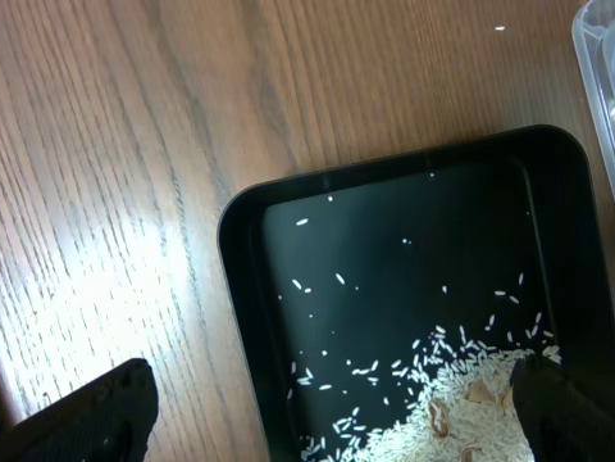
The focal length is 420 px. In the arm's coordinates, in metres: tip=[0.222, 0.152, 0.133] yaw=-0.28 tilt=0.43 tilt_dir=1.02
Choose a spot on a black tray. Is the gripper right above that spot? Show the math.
Black tray: pixel (484, 200)
Where the gripper would land: (301, 280)
Error right in the picture ≈ 0.107 m
Error up in the picture ≈ 0.046 m
Picture right, in the arm's axes = (cos(yaw), sin(yaw)) = (cos(-0.28), sin(-0.28)) = (0.961, -0.276)
Picture up, in the arm's axes = (-sin(yaw), cos(yaw)) = (0.276, 0.961)
Move = error right × picture right + error up × picture up = 0.107 × (0.961, -0.276) + 0.046 × (0.276, 0.961) = (0.116, 0.015) m
Target = tip + move = (0.222, 0.152) + (0.116, 0.015) = (0.338, 0.167) m
Distance to move = √(0.116² + 0.015²) = 0.117 m
Lined up (within 0.02 m)? 0.117 ≥ 0.02, so no
